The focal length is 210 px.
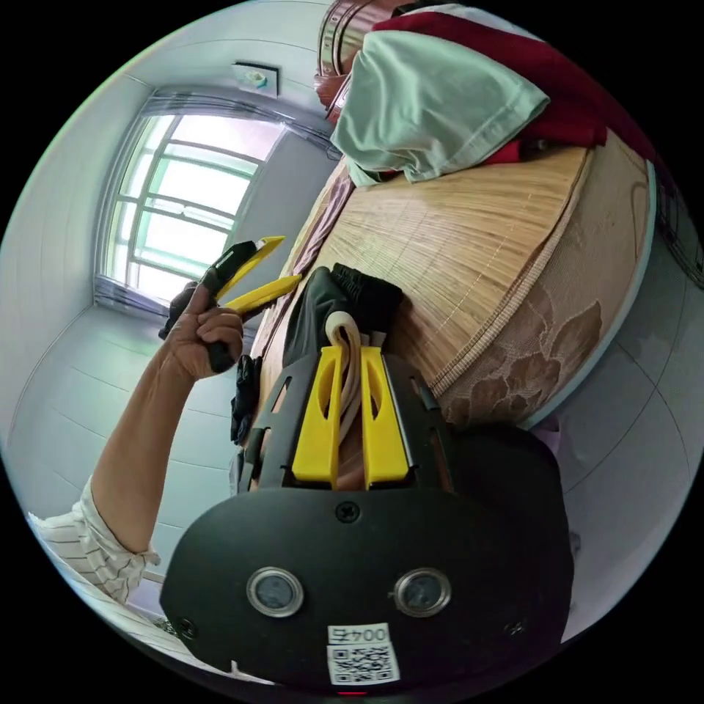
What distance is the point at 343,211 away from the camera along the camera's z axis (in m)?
0.598

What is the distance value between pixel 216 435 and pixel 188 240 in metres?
2.297

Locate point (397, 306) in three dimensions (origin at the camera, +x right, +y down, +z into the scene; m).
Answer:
(0.055, -0.058, 0.237)

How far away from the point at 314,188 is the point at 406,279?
91.09 inches

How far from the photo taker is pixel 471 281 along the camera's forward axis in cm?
15.6

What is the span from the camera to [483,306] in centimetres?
14.2

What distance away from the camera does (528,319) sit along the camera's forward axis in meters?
0.118

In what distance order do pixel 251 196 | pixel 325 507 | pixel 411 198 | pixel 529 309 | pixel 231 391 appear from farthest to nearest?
pixel 231 391 → pixel 251 196 → pixel 411 198 → pixel 529 309 → pixel 325 507

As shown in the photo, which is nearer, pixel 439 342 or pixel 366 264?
pixel 439 342

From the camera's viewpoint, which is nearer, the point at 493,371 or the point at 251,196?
the point at 493,371

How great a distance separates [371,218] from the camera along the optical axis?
0.389 metres

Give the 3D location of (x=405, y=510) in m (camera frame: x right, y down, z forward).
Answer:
(0.014, 0.041, 0.044)

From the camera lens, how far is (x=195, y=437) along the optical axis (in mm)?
1486

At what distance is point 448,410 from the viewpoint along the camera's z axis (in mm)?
168

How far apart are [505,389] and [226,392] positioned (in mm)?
2525

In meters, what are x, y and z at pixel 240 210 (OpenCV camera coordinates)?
(-1.197, -1.574, 1.696)

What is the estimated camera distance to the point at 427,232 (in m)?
0.223

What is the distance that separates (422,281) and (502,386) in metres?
0.137

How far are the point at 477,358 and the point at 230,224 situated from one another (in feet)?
8.854

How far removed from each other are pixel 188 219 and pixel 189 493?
278.6 centimetres

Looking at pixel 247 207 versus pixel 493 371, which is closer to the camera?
pixel 493 371

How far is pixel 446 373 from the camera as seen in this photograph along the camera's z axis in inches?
6.25

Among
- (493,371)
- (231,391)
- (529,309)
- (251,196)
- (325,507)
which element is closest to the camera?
(325,507)
